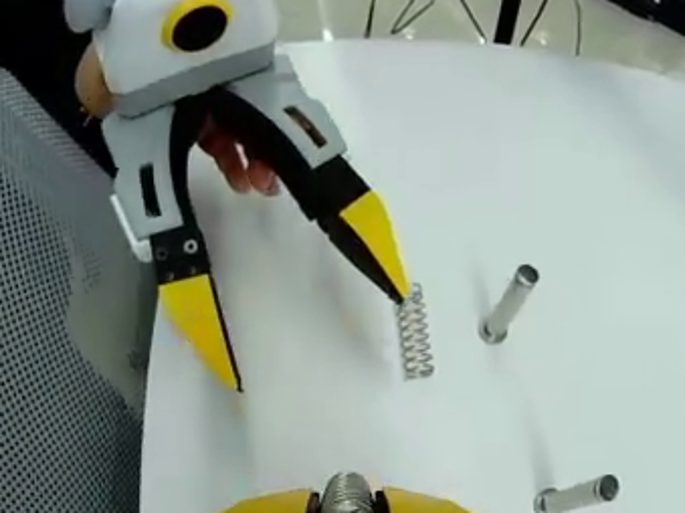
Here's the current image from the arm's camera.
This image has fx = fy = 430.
From the camera, how far is the spot at (x=188, y=3)? Answer: Looks like 12.6 cm.
How far into the scene is the spot at (x=510, y=449), counting from the camera? Answer: 19.2 cm from the camera.
If you measured straight from the spot at (x=659, y=303) to the spot at (x=279, y=150) with a ruler, what would you get? Answer: approx 27.5 cm
Quick one: depth of the spot at (x=659, y=303)? Answer: Close to 24.7 cm.
